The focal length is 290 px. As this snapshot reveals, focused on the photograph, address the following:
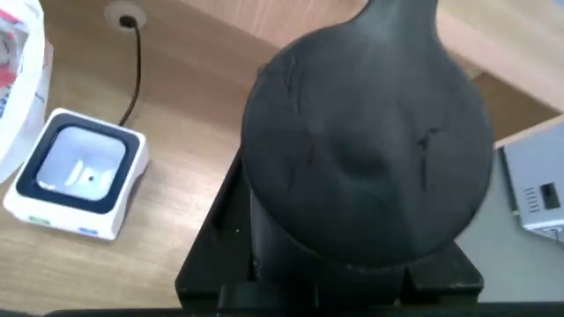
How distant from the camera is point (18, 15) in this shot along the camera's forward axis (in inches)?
12.11

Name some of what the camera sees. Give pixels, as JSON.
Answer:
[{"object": "dark bottle", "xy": [366, 140]}]
